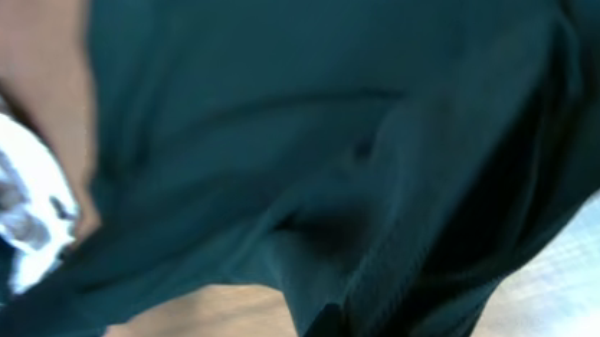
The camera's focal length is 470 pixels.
1. If I'm looking through this camera, how far away is the spot at (592, 23) (cm)? Round it.
22
2. Tell me how far into the scene the spot at (324, 179) sits, measured from the camera. (Unit: cm) Round it.
34
3. Q: distance between the spot at (557, 5) and the spot at (205, 64) (cm)? Round it.
27
